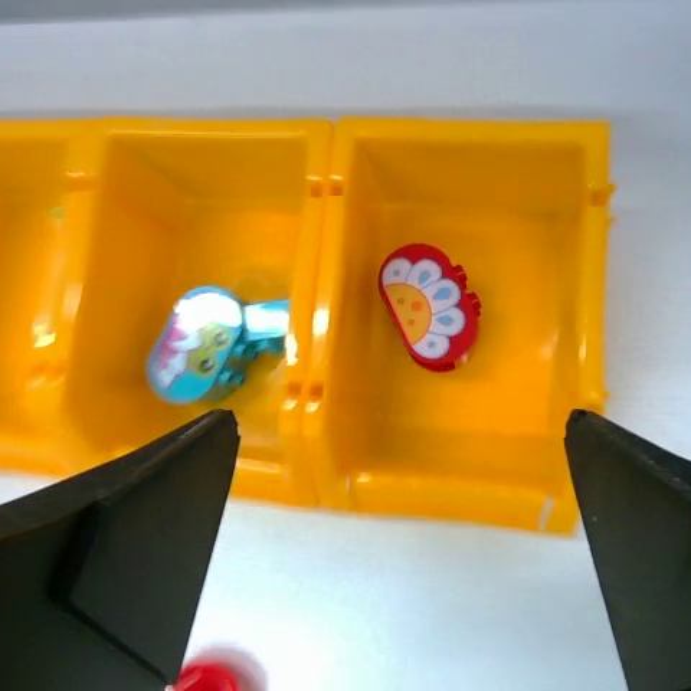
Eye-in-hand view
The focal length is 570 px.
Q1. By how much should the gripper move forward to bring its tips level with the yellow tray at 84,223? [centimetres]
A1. 13 cm

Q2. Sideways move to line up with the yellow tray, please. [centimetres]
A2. left: 15 cm

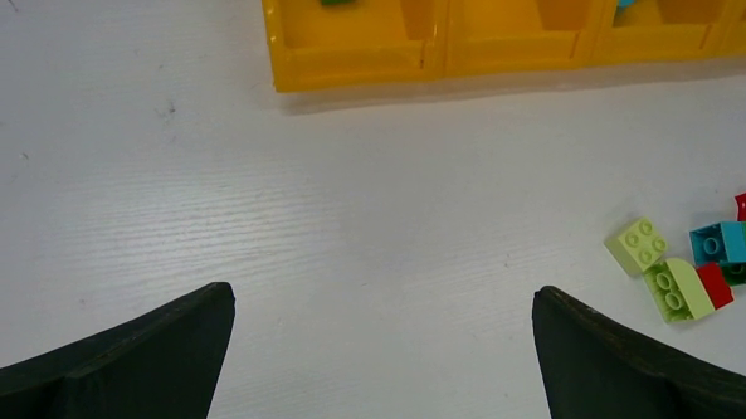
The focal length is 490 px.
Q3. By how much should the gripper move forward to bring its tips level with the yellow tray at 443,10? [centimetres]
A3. 24 cm

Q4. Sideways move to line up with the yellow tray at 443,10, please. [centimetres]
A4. right: 3 cm

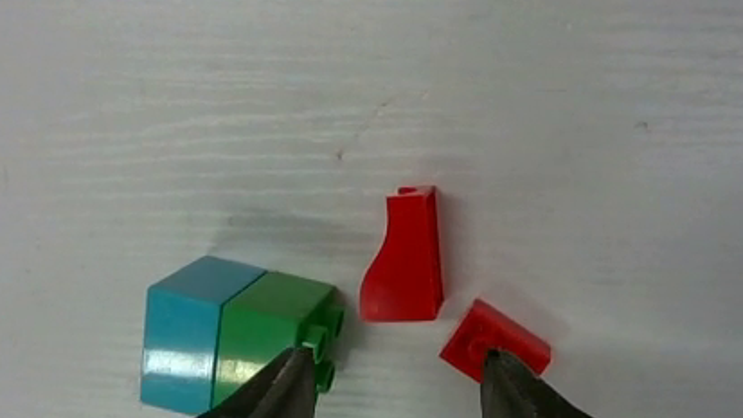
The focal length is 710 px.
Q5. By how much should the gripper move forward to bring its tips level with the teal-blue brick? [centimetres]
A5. 2 cm

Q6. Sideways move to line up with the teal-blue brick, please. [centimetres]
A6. left: 5 cm

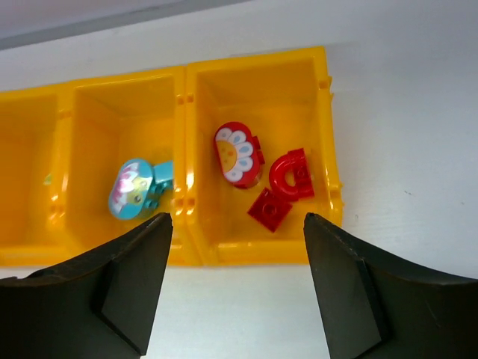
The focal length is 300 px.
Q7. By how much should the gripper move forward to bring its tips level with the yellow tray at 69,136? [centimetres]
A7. 12 cm

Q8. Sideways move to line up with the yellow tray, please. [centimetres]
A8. left: 16 cm

